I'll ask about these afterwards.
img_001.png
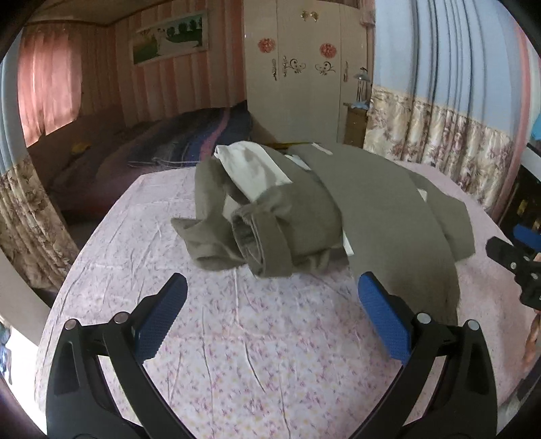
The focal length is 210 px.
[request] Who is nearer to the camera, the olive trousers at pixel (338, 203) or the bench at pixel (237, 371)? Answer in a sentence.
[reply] The bench is nearer the lens.
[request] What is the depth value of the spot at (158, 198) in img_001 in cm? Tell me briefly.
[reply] Roughly 44.2 cm from the viewpoint.
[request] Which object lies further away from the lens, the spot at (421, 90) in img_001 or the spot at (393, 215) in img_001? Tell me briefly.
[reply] The spot at (421, 90) in img_001, I'd say.
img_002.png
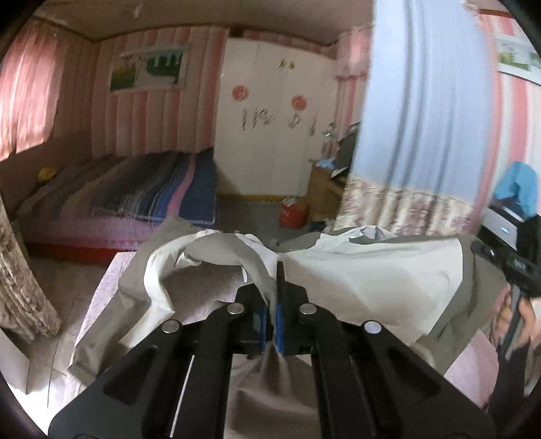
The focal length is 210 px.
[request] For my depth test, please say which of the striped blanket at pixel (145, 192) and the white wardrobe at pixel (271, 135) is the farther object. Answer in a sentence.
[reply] The white wardrobe sits farther back.
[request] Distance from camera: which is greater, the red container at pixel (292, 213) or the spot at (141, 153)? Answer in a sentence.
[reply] The spot at (141, 153) is further.
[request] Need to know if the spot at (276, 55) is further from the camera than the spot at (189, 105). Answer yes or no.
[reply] No
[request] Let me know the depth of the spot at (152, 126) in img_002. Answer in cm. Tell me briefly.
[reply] About 257.6 cm from the camera.
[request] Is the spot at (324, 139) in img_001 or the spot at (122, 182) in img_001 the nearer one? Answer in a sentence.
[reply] I'd say the spot at (122, 182) in img_001.
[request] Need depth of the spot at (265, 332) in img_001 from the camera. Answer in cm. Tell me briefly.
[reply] Estimated at 21.0 cm.
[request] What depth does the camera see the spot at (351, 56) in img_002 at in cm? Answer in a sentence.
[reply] That's 197.1 cm.
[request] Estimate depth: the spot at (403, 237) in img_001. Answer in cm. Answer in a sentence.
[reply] It's about 20.2 cm away.
